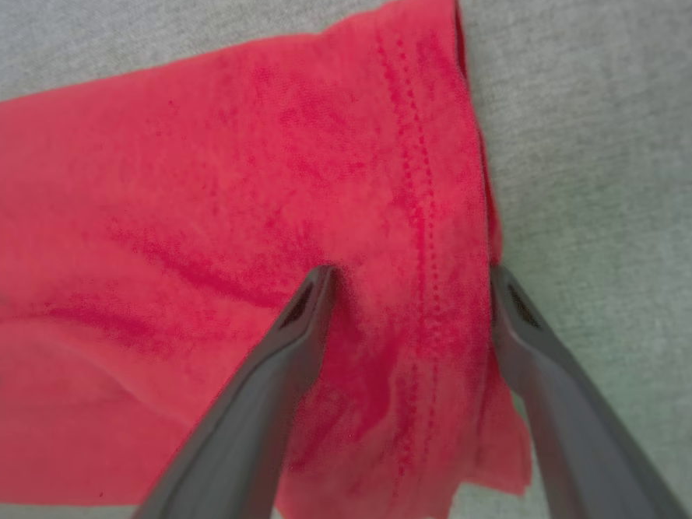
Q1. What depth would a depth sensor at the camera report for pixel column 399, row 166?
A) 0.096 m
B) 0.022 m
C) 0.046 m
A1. A

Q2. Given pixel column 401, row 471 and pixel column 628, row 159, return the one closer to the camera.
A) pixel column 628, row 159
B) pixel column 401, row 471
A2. A

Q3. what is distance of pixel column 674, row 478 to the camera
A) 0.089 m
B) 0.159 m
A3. A

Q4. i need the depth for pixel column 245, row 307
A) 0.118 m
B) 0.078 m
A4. A

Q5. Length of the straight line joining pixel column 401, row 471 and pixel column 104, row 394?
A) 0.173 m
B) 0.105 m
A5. B

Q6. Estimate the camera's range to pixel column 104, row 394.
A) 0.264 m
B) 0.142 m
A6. B

